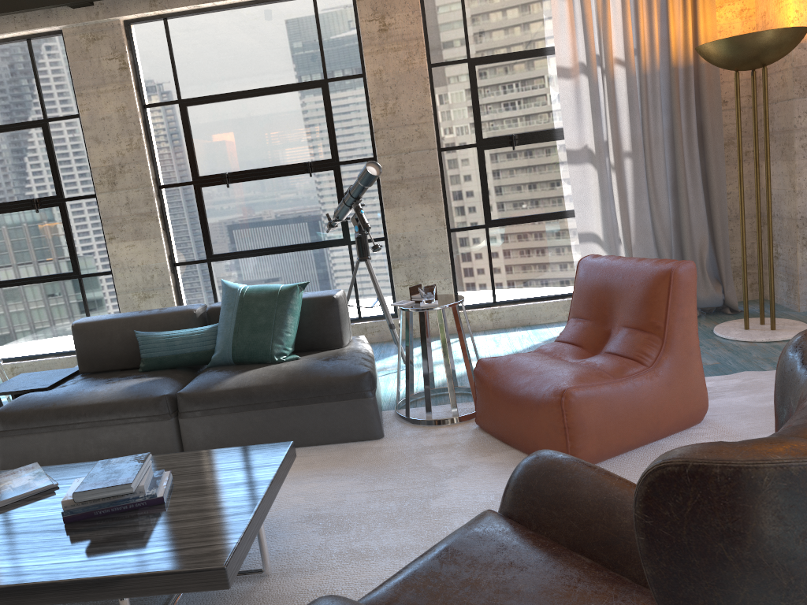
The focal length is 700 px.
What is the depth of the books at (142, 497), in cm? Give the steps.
Opposite edges: (61, 502), (172, 486)
Real size ≈ 38.4 cm
Apparent size = √((172 - 61)² + (502 - 486)²) = 112 px
Distance = focal length × real size / apparent size = 700 × 38.4 / 112 = 240.0 cm
